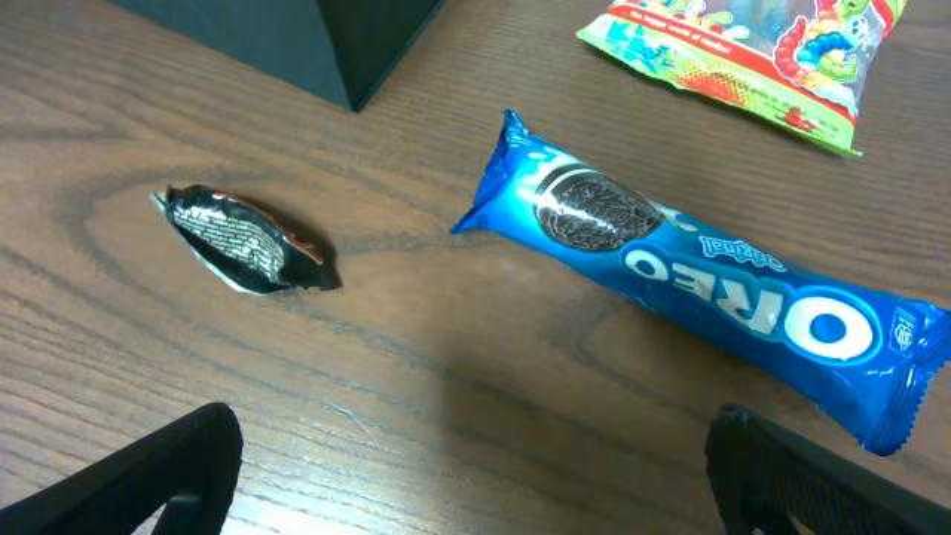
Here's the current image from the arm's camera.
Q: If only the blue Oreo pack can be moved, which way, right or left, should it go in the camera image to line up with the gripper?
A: left
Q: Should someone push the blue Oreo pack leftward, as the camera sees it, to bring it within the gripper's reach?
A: yes
